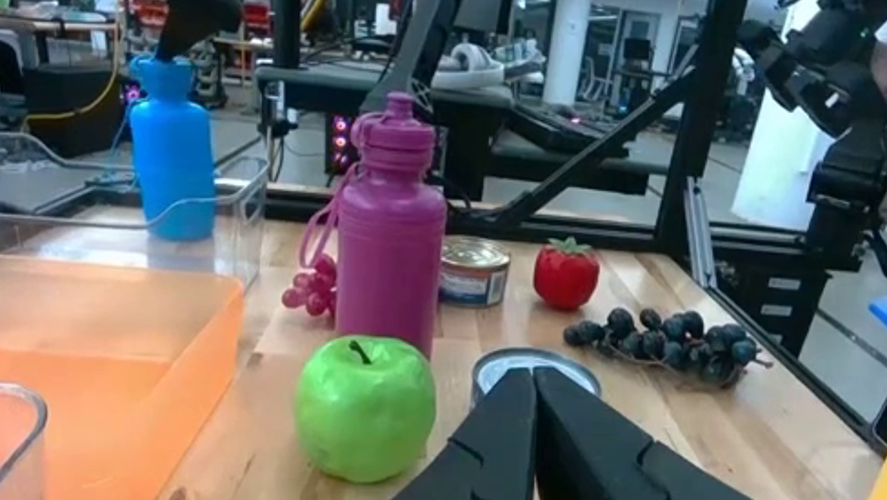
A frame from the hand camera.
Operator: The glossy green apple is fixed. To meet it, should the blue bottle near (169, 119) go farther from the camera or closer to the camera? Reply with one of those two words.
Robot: Closer
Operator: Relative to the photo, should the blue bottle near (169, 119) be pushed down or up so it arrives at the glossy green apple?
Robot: Down
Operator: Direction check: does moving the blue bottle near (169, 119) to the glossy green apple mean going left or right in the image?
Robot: Right
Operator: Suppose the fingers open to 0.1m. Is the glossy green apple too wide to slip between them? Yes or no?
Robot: No
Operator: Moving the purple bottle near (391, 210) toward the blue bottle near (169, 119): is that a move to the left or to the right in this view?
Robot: Left
